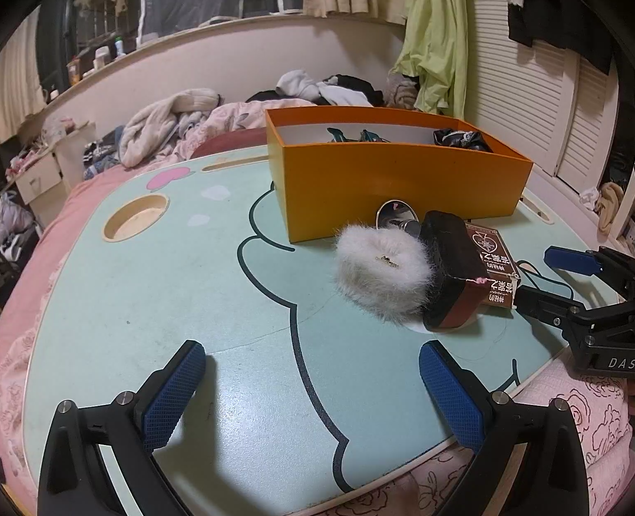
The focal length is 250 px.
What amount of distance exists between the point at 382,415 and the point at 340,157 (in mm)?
131

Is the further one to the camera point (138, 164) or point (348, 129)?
point (138, 164)

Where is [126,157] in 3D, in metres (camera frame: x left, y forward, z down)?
(0.814, 0.802, -0.442)

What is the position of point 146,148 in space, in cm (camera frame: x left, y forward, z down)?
(71.9, 82.8, -47.5)

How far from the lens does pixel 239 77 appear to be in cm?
98.3

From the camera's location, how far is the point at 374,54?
102.6cm

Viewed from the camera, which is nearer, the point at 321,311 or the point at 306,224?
the point at 321,311

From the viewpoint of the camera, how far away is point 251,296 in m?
0.139

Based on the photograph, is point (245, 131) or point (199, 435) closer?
point (199, 435)

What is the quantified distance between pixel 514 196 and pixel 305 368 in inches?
9.62

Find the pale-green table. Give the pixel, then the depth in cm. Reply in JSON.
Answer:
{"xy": [156, 287], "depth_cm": 14.1}

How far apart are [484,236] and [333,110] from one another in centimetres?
18.1

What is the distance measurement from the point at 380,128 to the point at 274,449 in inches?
11.25

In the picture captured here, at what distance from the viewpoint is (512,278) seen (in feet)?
0.397

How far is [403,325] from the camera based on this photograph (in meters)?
0.125

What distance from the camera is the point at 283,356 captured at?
11.3cm

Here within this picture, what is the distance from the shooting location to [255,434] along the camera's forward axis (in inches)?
3.33

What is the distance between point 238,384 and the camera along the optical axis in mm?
101
